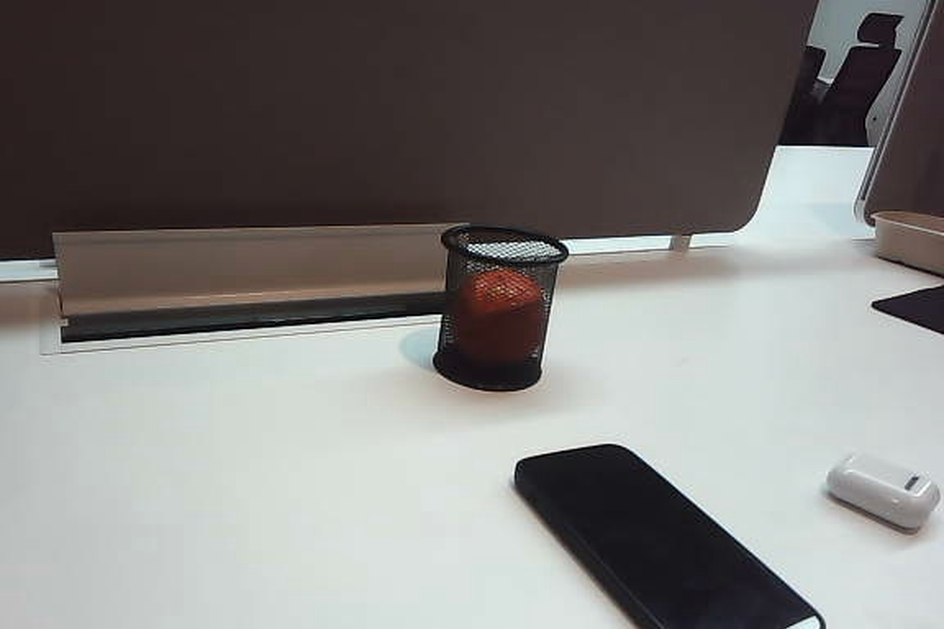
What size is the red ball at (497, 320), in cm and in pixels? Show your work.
Physical size: about 6.7 cm
Endpoints: (497, 269), (497, 364)
Size in pixels = 364 - 269 = 95 px
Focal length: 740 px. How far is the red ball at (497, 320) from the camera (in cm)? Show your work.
Depth = focal length * physical size / size in pixels = 740 * 6.7 / 95 = 52.2 cm
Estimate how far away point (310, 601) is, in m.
0.330
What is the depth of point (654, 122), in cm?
79.5
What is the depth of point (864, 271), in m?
0.904
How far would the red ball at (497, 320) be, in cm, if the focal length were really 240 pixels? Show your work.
Depth = focal length * physical size / size in pixels = 240 * 6.7 / 95 = 16.9 cm
